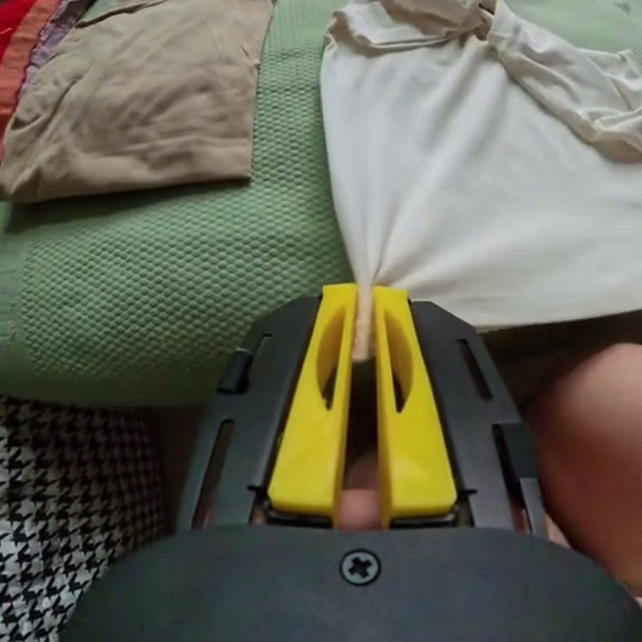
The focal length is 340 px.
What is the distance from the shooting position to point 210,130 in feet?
1.067

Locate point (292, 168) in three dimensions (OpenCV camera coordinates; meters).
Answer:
(-0.032, -0.156, 0.334)

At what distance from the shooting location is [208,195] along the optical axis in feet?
1.088

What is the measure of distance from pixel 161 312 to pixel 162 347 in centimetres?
3.4

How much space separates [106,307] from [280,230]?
194 millimetres

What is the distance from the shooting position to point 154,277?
0.314 m

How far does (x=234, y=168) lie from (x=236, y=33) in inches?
8.58

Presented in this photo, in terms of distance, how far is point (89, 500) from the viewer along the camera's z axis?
1.560ft

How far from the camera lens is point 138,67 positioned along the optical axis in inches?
12.71

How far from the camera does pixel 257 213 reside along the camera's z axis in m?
0.323

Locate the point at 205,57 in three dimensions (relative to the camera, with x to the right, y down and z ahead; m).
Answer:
(-0.151, -0.310, 0.329)

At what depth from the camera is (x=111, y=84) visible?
1.025 ft

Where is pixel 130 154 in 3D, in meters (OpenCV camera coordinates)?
(-0.215, -0.178, 0.322)

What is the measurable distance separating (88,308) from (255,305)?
182 mm

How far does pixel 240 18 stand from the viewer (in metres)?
0.354

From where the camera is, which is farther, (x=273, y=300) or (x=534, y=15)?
(x=534, y=15)

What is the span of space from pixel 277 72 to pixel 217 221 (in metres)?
0.211

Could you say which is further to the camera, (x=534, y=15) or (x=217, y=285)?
(x=534, y=15)

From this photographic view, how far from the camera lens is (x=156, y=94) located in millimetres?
318

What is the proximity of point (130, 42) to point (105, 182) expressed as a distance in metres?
0.216
